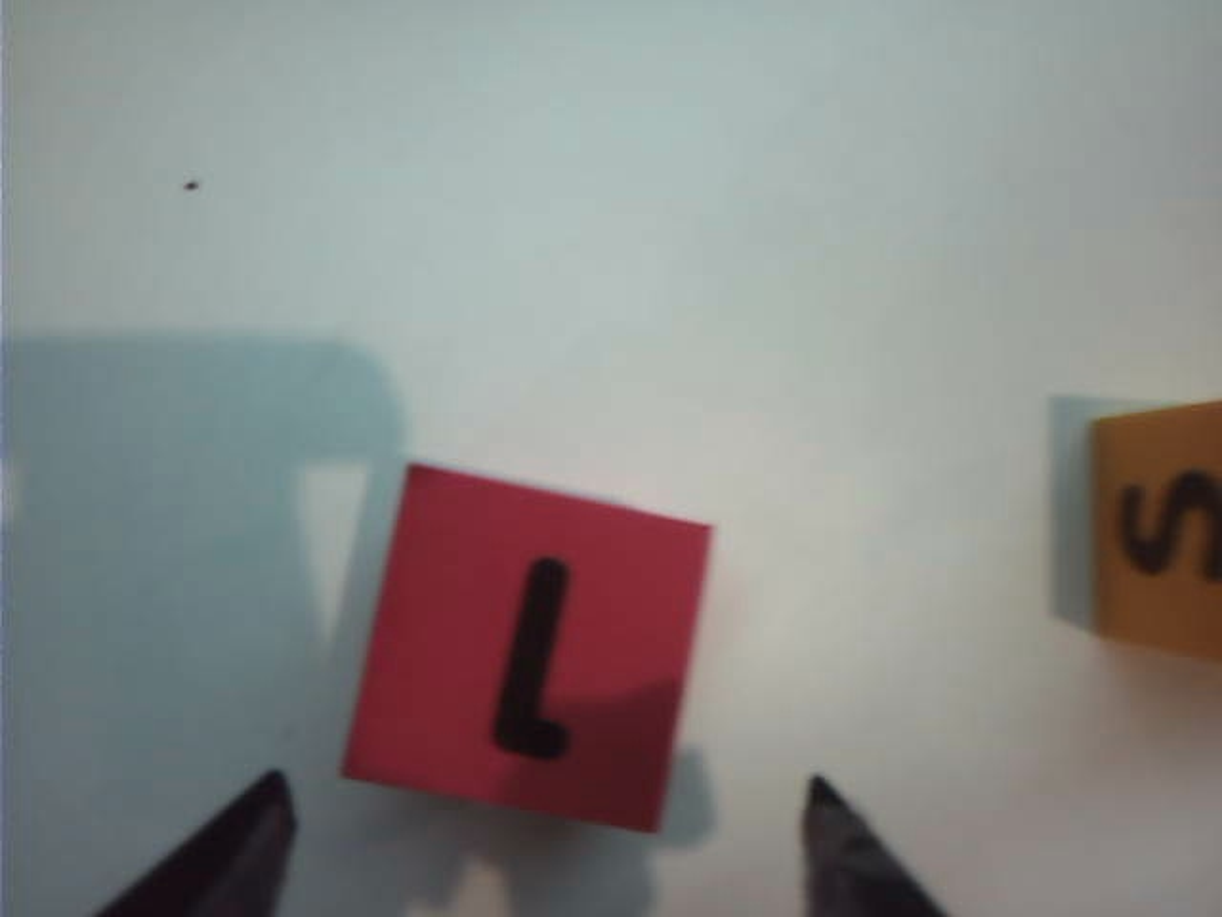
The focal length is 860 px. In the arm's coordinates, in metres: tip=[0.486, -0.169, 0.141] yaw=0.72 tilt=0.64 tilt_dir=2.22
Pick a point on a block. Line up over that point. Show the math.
Block: pixel (537, 621)
Spot straight below the gripper: (553, 735)
Offset right in the picture ≈ -0.003 m
Offset up in the picture ≈ 0.018 m
Picture right, in the arm's axes = (cos(yaw), sin(yaw)) = (cos(0.72), sin(0.72)) = (0.752, 0.659)
Picture up, in the arm's axes = (-sin(yaw), cos(yaw)) = (-0.659, 0.752)
Move = offset right × picture right + offset up × picture up = -0.003 × (0.752, 0.659) + 0.018 × (-0.659, 0.752) = (-0.014, 0.012) m
Goal = tip + move = (0.486, -0.169) + (-0.014, 0.012) = (0.472, -0.157) m
Length of the move = √((-0.014)² + 0.012²) = 0.018 m
Lined up before the move (within 0.02 m)? 0.018 < 0.02, so yes
